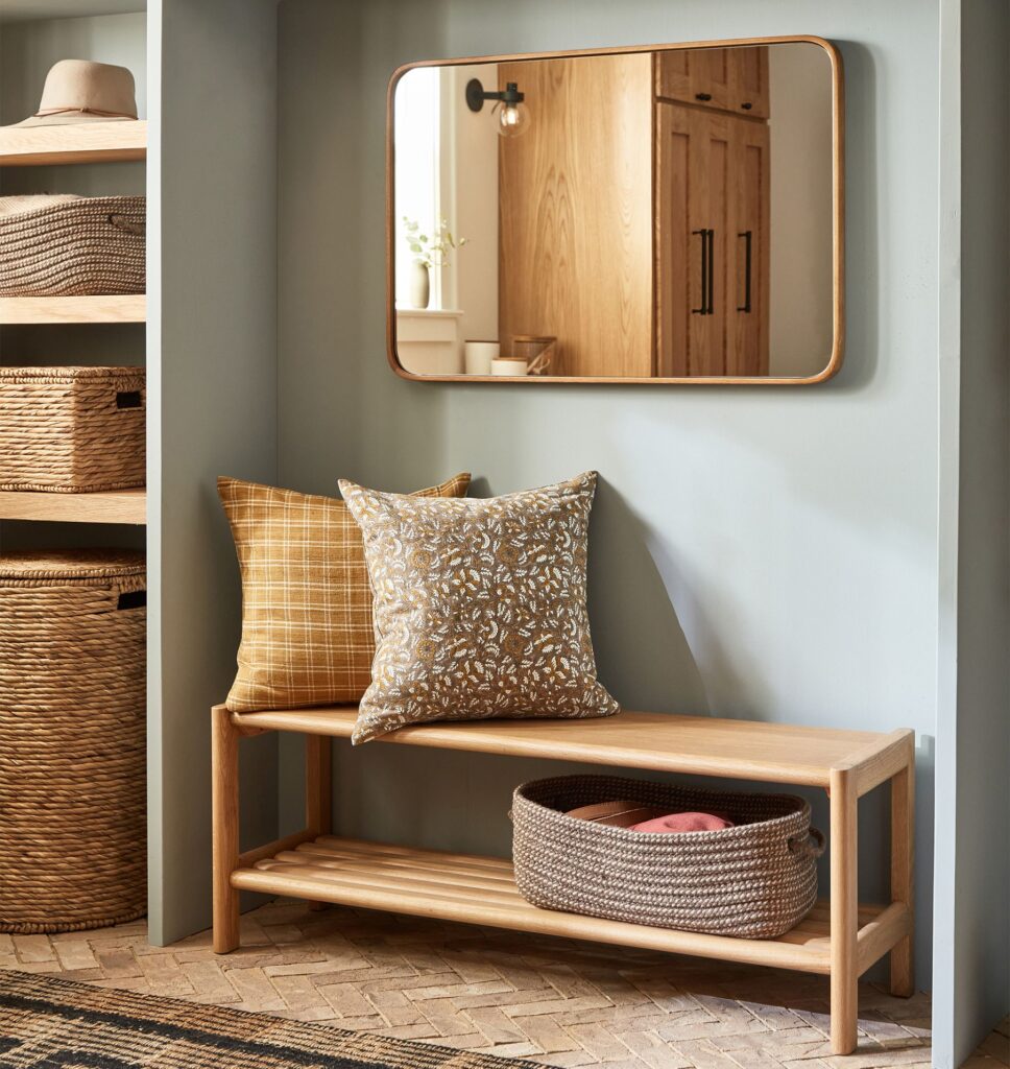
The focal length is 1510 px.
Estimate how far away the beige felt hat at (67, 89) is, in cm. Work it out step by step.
Endpoints: (12, 127), (137, 119)
Real size ≈ 29.1 cm
Size in the image = √((137 − 12)² + (127 − 119)²) = 125 px
Depth = focal length × real size ÷ size in the image = 1510 × 29.1 ÷ 125 = 351.5 cm
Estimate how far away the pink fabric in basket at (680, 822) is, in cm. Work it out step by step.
Endpoints: (632, 825), (732, 825)
Real size ≈ 20.0 cm
Size in the image = 732 − 632 = 100 px
Depth = focal length × real size ÷ size in the image = 1510 × 20.0 ÷ 100 = 302.0 cm
